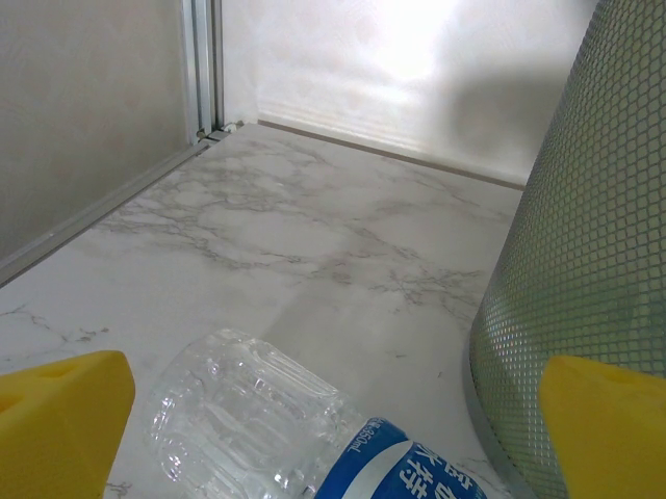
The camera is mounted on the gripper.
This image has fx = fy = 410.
planar TCP move to the blue label: Right by 1.5 cm, down by 5.1 cm
TCP advance needed to reach the blue label: 1.0 cm
